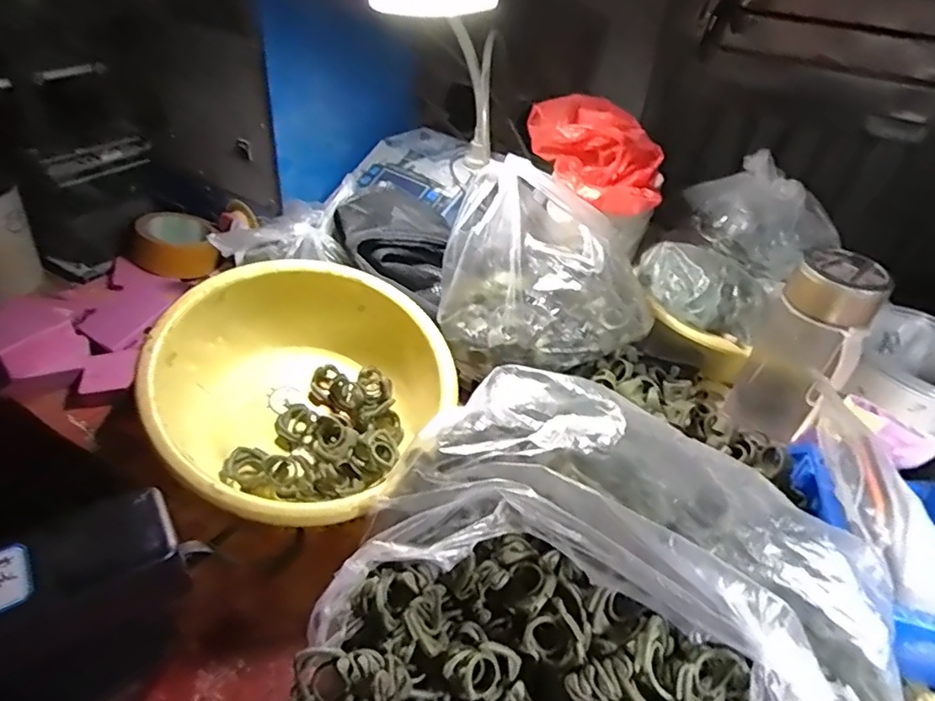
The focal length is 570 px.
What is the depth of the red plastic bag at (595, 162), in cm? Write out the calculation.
Edge pixels: (532, 105), (660, 202)
Physical span: about 17.0 cm
Apparent span = sqrt((660 - 532)^2 + (202 - 105)^2) = 161 px
Distance = focal length * physical span / apparent span = 570 * 17.0 / 161 = 60.2 cm
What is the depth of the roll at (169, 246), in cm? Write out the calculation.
Edge pixels: (129, 253), (219, 253)
Physical span: about 11.5 cm
Apparent span = 219 - 129 = 90 px
Distance = focal length * physical span / apparent span = 570 * 11.5 / 90 = 72.8 cm
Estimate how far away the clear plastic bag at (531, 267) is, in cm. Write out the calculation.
Edge pixels: (522, 157), (522, 365)
Physical span: about 19.1 cm
Apparent span = 365 - 157 = 208 px
Distance = focal length * physical span / apparent span = 570 * 19.1 / 208 = 52.3 cm
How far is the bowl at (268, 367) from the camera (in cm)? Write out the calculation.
Edge pixels: (134, 393), (458, 393)
Physical span: about 25.8 cm
Apparent span = 458 - 134 = 324 px
Distance = focal length * physical span / apparent span = 570 * 25.8 / 324 = 45.4 cm
